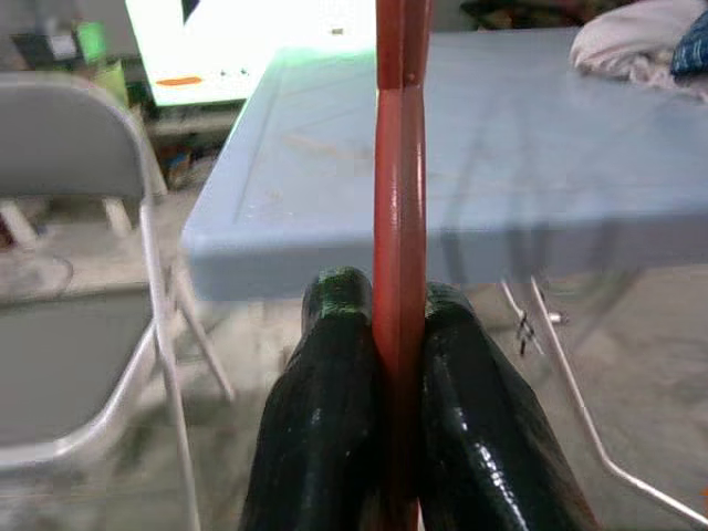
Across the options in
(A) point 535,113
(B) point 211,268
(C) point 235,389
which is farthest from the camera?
(C) point 235,389

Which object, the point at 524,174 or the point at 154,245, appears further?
the point at 154,245

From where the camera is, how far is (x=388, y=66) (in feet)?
0.25

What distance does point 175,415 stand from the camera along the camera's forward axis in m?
0.69

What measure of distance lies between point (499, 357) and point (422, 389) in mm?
12

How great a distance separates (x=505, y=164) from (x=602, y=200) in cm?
6.9

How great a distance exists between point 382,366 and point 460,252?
0.18 meters

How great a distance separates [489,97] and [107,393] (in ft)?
1.82

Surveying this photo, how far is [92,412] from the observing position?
51.9 centimetres

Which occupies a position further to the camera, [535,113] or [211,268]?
[535,113]

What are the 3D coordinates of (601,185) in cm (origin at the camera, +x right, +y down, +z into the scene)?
(15.7, -5.3, 28.8)

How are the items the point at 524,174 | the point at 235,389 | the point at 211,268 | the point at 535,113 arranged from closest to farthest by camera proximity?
the point at 211,268, the point at 524,174, the point at 535,113, the point at 235,389

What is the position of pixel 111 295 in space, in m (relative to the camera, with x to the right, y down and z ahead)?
(-0.411, 0.048, 0.740)

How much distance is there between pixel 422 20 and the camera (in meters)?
0.08

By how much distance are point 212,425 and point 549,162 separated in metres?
0.92

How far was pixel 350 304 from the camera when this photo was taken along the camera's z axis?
3.05 inches

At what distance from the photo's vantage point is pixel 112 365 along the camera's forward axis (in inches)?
23.37

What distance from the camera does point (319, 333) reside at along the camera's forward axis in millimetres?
69

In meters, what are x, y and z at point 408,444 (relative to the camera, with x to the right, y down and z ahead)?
(0.008, 0.027, 0.068)

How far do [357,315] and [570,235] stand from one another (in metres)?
0.21

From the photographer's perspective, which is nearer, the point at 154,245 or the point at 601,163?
the point at 601,163

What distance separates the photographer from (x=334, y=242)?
0.23 metres

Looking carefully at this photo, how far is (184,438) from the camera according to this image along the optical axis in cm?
70.1
